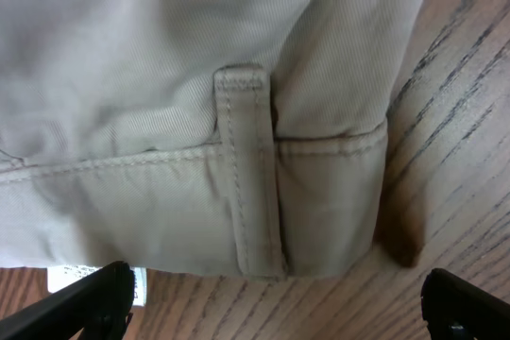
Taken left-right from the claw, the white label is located 0.078 metres left.
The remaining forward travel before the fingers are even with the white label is 0.012 metres.
